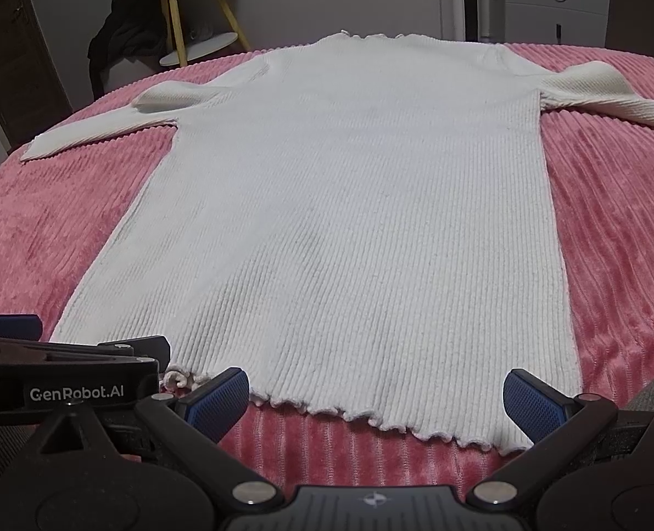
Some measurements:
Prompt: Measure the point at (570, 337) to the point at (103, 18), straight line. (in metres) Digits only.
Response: 2.570

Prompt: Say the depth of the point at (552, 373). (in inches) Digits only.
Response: 7.5

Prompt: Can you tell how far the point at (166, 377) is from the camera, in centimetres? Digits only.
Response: 23.4

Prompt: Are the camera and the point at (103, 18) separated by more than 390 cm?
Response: no

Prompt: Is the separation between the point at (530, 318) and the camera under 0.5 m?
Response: yes

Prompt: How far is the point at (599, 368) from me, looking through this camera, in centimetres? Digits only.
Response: 19.5

